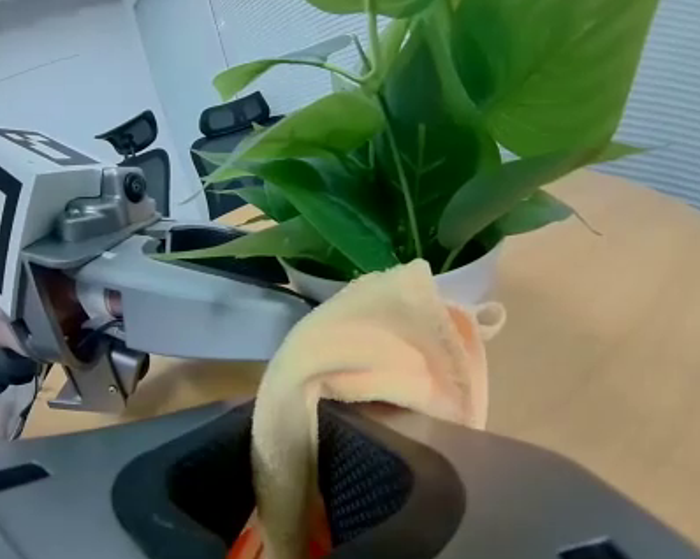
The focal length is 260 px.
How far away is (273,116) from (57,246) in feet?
4.052

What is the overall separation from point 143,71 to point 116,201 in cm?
251.9

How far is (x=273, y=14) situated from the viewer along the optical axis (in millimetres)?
765

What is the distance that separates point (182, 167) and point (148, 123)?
1.118 m

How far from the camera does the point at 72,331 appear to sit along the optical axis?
0.081 meters

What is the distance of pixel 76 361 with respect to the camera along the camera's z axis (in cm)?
8.0

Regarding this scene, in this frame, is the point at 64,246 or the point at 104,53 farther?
the point at 104,53

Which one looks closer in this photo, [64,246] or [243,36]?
[64,246]

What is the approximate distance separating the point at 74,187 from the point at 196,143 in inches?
50.20

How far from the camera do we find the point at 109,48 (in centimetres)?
110.9

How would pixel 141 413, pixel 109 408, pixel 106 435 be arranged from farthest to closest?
1. pixel 141 413
2. pixel 109 408
3. pixel 106 435

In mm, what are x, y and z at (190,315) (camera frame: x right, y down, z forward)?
(-55, 14, 82)

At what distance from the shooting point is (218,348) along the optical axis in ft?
0.286

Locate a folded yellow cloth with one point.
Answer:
[377,354]

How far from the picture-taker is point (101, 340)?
0.305ft

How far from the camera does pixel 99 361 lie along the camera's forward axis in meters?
0.096

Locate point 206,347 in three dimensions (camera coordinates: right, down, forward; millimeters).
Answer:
(-51, 26, 86)

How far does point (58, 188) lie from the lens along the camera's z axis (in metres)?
0.068
